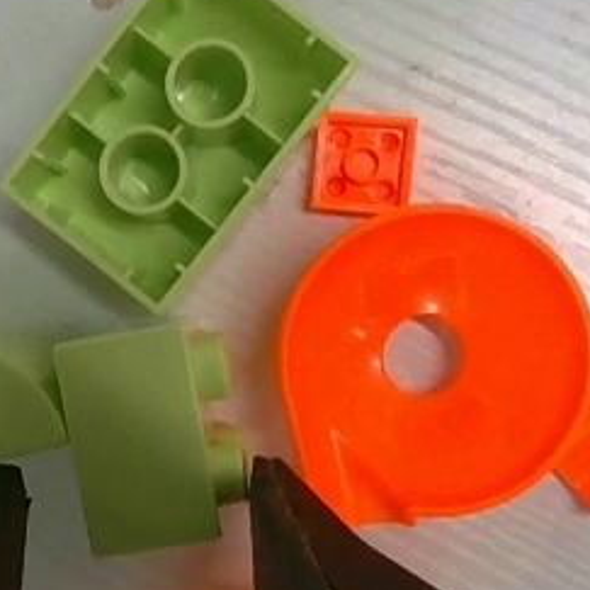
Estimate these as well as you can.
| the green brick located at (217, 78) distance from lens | 0.145 m |
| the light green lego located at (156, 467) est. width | 0.023 m |
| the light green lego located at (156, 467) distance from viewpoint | 0.137 m |
